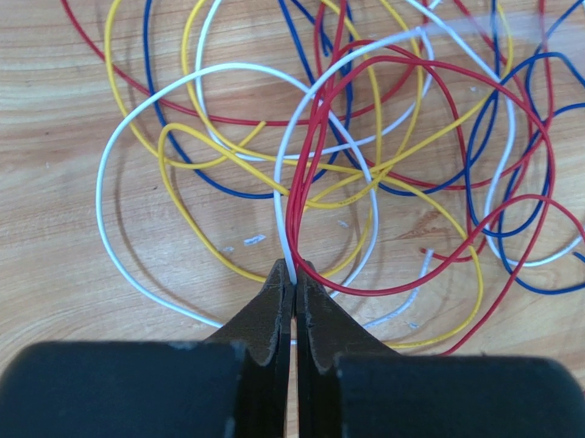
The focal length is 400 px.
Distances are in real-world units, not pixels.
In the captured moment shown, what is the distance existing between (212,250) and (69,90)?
83 mm

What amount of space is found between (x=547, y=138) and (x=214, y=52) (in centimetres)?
14.3

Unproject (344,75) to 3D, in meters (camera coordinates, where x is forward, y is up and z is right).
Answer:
(0.164, 0.059, 0.022)

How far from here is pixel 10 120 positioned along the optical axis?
151 mm

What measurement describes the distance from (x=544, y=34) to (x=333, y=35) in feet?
0.317

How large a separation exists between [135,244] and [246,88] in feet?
0.253

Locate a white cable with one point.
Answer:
(280, 182)

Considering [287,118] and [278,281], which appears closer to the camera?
[278,281]

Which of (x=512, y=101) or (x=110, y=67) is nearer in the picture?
(x=110, y=67)

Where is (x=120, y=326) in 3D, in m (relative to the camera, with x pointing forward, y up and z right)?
(0.159, -0.043, -0.070)

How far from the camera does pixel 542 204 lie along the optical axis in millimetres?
178

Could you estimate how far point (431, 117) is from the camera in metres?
0.170

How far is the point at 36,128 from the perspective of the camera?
15.2cm

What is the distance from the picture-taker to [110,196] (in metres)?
0.157

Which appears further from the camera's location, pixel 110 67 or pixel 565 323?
pixel 565 323

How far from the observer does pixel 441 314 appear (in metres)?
0.175

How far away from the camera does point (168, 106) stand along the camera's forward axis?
157 millimetres

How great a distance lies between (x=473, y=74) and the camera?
161 millimetres
